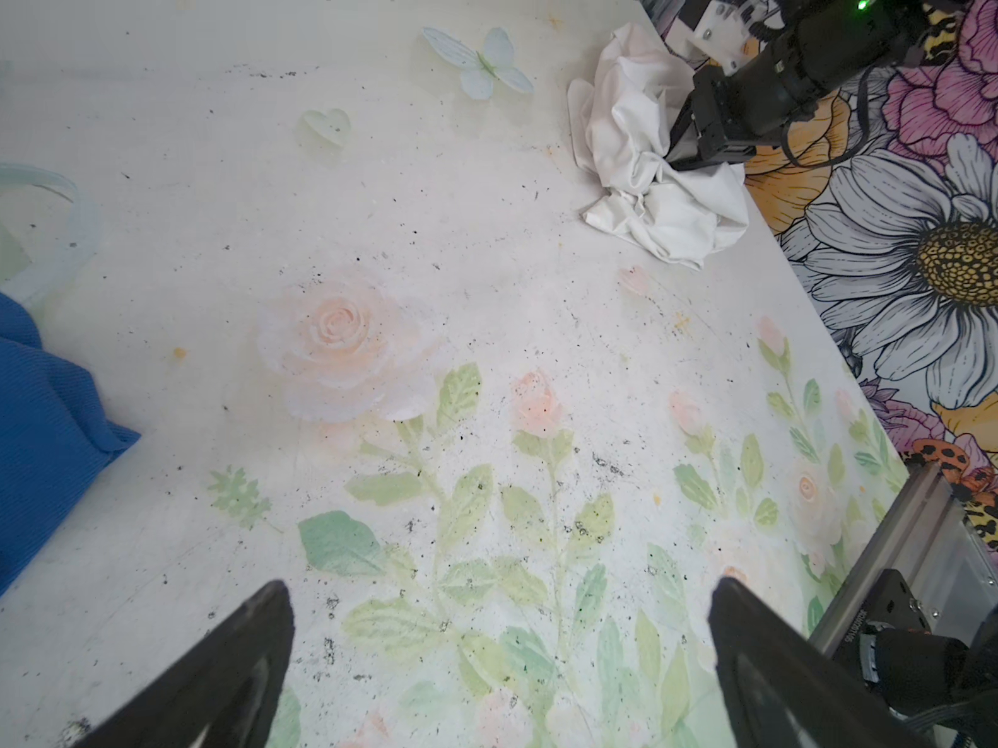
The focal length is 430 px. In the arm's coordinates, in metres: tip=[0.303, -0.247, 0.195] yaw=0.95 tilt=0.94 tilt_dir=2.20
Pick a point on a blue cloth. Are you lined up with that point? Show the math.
Blue cloth: at (16, 439)
Going straight down, the gripper lands at: (375, 580)
Gap right in the picture ≈ -0.162 m
Gap up in the picture ≈ 0.055 m
Picture right, in the arm's axes = (cos(yaw), sin(yaw)) = (cos(0.95), sin(0.95)) = (0.582, 0.813)
Picture up, in the arm's axes = (-sin(yaw), cos(yaw)) = (-0.813, 0.582)
Move = gap right × picture right + gap up × picture up = -0.162 × (0.582, 0.813) + 0.055 × (-0.813, 0.582) = (-0.139, -0.100) m
Goal = tip + move = (0.303, -0.247) + (-0.139, -0.100) = (0.164, -0.347) m
Length of the move = √((-0.139)² + (-0.100)²) = 0.171 m
Lined up (within 0.02 m)? 0.171 ≥ 0.02, so no
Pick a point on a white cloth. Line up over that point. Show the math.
White cloth: at (677, 211)
Going straight down, the gripper lands at: (375, 580)
Gap right in the picture ≈ 0.267 m
Gap up in the picture ≈ 0.323 m
Picture right, in the arm's axes = (cos(yaw), sin(yaw)) = (cos(0.95), sin(0.95)) = (0.582, 0.813)
Picture up, in the arm's axes = (-sin(yaw), cos(yaw)) = (-0.813, 0.582)
Move = gap right × picture right + gap up × picture up = 0.267 × (0.582, 0.813) + 0.323 × (-0.813, 0.582) = (-0.107, 0.405) m
Goal = tip + move = (0.303, -0.247) + (-0.107, 0.405) = (0.196, 0.158) m
Length of the move = √((-0.107)² + 0.405²) = 0.419 m
Lined up already (within 0.02 m)? 0.419 ≥ 0.02, so no
